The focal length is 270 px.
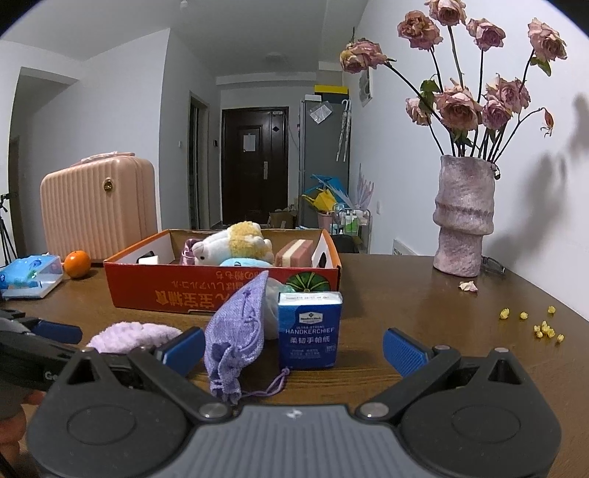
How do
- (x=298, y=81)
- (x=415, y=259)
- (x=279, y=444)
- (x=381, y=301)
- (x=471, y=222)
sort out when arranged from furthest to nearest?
(x=298, y=81) > (x=415, y=259) > (x=471, y=222) > (x=381, y=301) > (x=279, y=444)

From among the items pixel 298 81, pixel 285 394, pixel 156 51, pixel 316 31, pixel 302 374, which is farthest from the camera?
pixel 298 81

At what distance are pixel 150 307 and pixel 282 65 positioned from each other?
441.5 cm

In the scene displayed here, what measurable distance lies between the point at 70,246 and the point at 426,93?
2.647 feet

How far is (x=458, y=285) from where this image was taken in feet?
1.46

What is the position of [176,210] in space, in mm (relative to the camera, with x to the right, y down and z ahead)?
(-1418, -664, 3016)

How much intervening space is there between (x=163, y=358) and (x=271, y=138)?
191.13 inches

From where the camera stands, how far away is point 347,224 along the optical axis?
1.91m

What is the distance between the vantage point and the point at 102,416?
0.143ft

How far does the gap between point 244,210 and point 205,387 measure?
478.8cm

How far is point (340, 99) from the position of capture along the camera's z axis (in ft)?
8.77

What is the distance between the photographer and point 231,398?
19.5 cm

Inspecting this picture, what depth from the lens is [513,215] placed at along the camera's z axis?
1.709 ft

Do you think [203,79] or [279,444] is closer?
[279,444]

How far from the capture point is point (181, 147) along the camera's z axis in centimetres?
293.8

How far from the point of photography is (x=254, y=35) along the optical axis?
239.2 cm

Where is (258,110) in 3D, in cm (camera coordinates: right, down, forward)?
(-64.6, -269.5, 420.2)

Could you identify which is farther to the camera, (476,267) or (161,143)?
(161,143)

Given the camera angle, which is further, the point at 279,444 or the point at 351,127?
the point at 351,127

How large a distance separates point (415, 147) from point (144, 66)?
285.7 cm

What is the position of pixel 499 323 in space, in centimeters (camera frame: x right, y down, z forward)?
(29.6, 8.4, 31.0)

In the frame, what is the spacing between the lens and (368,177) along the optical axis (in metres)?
2.08

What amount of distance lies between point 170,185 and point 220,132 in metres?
2.11
